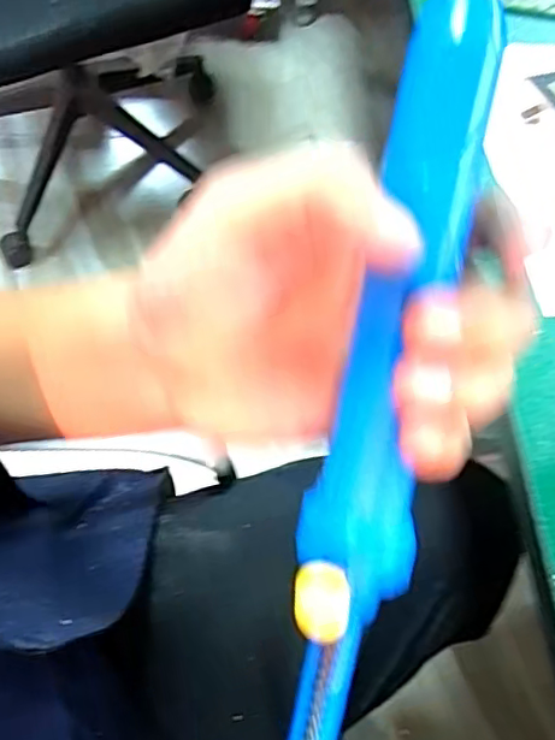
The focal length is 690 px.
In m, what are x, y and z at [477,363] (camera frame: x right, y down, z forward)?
(0.052, -0.001, 0.191)

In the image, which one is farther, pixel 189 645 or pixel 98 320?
pixel 189 645

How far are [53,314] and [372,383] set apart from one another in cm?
13.1

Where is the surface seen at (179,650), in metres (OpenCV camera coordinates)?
(-0.065, 0.184, 0.444)

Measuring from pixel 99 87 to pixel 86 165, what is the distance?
22.4cm

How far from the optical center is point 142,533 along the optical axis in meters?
0.50

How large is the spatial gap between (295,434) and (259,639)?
271 millimetres

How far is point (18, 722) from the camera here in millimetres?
294

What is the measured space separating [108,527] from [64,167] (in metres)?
1.23

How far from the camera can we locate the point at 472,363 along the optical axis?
0.622 ft

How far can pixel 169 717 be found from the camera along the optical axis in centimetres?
43.2

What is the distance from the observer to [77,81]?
4.355ft

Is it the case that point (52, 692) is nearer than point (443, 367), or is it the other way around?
point (443, 367)

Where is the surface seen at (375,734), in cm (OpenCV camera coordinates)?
(13.4, 51.2, 98.0)

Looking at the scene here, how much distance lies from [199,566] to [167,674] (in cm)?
7.4

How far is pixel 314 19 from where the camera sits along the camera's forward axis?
1.79 meters

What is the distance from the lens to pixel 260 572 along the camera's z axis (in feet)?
1.57

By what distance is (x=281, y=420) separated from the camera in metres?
0.23

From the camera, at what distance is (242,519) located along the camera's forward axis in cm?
50.5

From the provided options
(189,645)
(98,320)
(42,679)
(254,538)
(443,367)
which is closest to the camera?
(443,367)

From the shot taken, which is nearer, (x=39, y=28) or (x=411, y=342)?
(x=411, y=342)

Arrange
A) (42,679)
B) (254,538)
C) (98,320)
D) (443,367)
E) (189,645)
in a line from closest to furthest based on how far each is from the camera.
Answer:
(443,367)
(98,320)
(42,679)
(189,645)
(254,538)

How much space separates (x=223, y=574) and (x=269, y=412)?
283 mm
